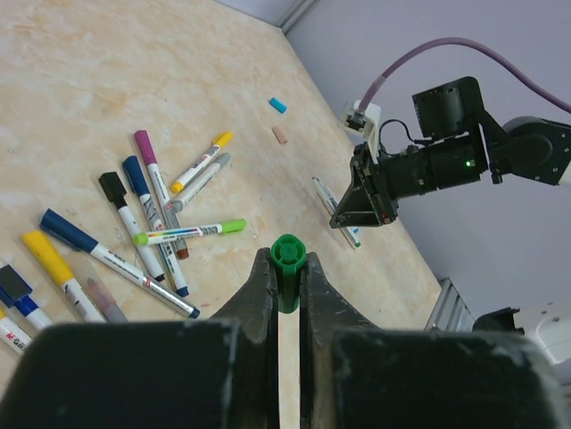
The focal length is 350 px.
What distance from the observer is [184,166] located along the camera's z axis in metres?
0.38

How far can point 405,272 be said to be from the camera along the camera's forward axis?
659mm

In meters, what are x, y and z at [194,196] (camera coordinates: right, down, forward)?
(-0.102, -0.020, 0.374)

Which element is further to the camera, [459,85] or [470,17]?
[470,17]

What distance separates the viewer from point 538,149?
351 millimetres

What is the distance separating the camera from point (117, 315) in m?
0.25

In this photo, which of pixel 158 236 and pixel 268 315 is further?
pixel 158 236

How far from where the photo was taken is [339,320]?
0.255ft

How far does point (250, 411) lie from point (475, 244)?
2.682 feet

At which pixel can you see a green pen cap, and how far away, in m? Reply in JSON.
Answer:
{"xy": [287, 255], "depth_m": 0.125}

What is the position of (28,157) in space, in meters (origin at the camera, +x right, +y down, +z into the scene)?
(-0.204, -0.045, 0.269)

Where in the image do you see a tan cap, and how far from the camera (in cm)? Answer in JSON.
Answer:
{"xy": [279, 135], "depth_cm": 56.2}

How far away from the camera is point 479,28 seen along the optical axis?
66.7 cm

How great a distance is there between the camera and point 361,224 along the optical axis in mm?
491

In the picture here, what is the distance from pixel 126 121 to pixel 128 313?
0.20m

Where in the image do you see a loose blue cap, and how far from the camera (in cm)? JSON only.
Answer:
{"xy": [277, 105], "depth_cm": 60.2}

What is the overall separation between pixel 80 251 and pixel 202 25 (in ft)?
1.49

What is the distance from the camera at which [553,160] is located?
1.160 ft

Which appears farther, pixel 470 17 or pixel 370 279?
pixel 470 17

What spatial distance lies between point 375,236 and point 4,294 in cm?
54.3
